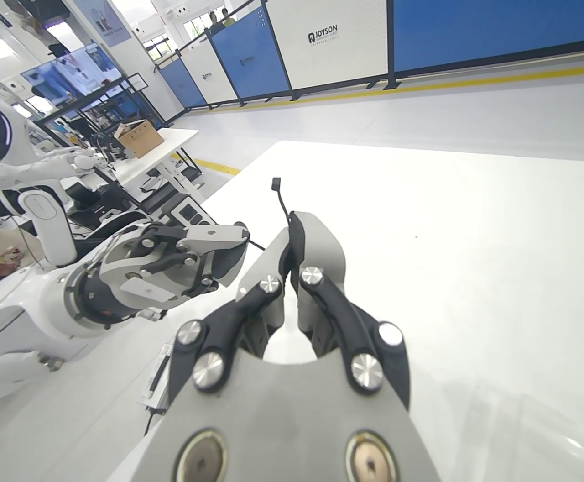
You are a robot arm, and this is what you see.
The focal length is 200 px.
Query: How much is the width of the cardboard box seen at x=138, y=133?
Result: 231 mm
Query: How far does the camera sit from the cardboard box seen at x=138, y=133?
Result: 1362 mm
